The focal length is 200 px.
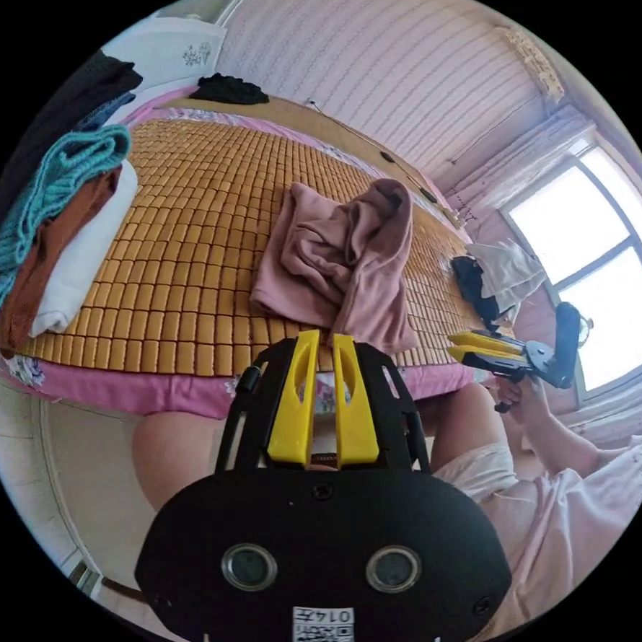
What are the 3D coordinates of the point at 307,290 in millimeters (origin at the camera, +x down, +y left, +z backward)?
(-52, 23, -345)

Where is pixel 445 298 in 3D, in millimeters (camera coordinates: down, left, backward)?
(-81, -428, -623)

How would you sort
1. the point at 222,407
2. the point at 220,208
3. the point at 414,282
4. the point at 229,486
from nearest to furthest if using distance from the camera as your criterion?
the point at 229,486 < the point at 222,407 < the point at 220,208 < the point at 414,282

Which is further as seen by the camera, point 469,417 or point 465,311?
point 465,311

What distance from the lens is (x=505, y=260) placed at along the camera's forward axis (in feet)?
2.044

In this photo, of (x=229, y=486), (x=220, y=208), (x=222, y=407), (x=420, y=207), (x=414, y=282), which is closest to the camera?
(x=229, y=486)

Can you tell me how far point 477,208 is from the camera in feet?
5.250

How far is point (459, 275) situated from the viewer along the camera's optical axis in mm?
778

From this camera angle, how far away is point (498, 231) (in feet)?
4.916

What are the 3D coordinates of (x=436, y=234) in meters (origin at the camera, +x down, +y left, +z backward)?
(-0.461, -0.592, -0.908)

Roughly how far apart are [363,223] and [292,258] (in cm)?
14.9

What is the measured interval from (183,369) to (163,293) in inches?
4.64

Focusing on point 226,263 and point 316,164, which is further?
point 316,164

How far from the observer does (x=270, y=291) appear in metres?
0.309

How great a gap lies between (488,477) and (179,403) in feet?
1.924

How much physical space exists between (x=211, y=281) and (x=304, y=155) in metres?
0.656

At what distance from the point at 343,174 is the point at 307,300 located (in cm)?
64.9

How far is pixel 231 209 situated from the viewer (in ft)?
1.180

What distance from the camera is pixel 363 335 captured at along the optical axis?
0.352 m

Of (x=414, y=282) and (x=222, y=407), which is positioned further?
(x=414, y=282)

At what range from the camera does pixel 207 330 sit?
0.258m

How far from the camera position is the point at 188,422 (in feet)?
0.718

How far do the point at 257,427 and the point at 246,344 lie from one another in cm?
22.7
